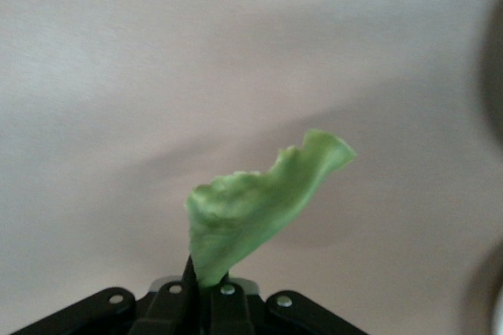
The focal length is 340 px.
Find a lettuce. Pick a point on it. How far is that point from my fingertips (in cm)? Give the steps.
Where the fingertips would meet: at (209, 274), depth ≈ 16.4 cm
Lettuce: at (237, 212), depth ≈ 12.9 cm
Ahead = object depth − fingertip depth = 12.9 − 16.4 = -3.5 cm
Right of the fingertips ≈ 1.3 cm
Down from the fingertips ≈ -3.7 cm
Distance = √(ahead² + right² + down²) = √((-3.5)² + 1.3² + (-3.7)²) = 5.3 cm
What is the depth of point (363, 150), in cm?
23.9
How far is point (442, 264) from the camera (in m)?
0.268
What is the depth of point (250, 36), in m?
0.215
